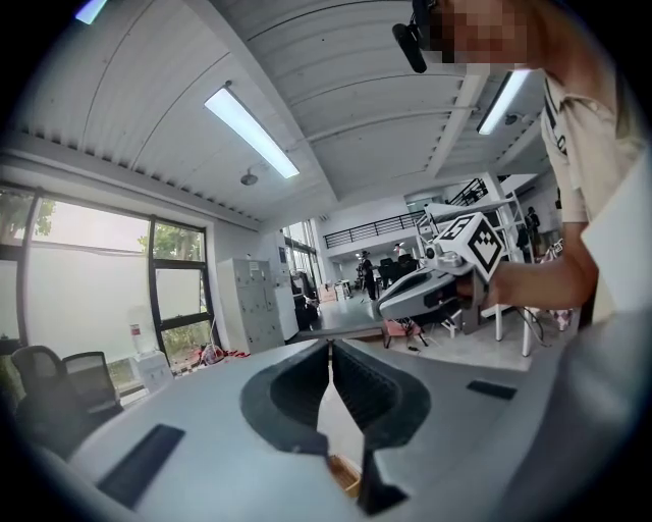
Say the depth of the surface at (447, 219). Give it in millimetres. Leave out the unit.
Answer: 2172
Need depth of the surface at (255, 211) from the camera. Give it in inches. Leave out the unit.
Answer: 116.1
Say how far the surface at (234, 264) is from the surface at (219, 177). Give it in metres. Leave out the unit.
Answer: 1.298
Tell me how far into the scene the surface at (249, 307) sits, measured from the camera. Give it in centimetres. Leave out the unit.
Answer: 218.6
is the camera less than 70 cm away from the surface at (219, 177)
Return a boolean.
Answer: false
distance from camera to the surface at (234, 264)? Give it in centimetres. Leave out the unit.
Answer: 212.9
